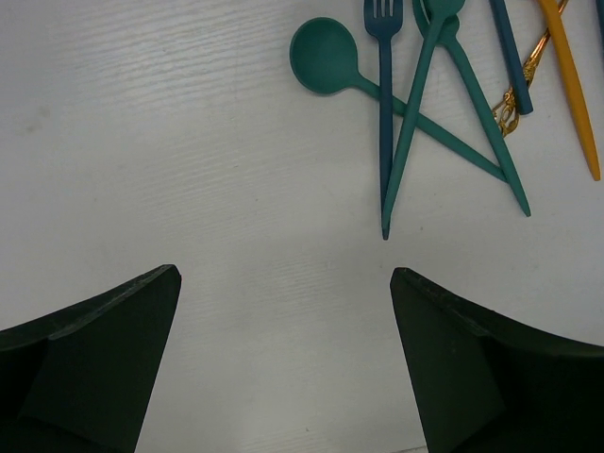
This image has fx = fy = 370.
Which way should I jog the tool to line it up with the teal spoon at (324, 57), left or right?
right
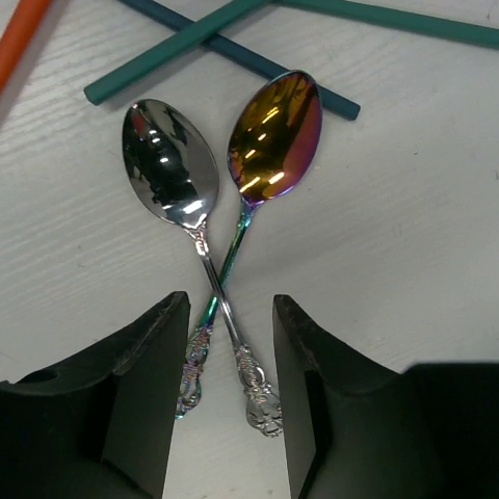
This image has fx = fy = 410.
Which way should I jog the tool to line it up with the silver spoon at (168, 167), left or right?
left
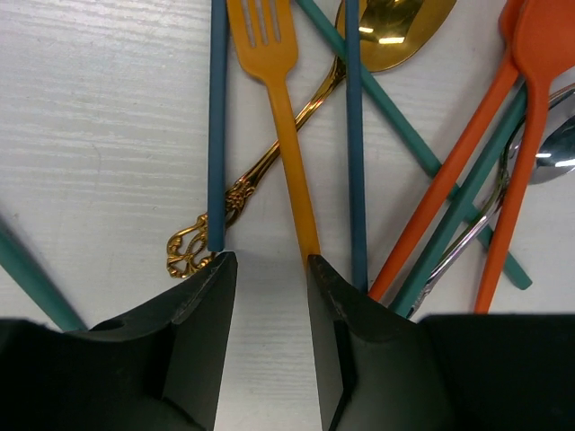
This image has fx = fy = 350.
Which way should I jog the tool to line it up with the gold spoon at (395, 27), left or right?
right
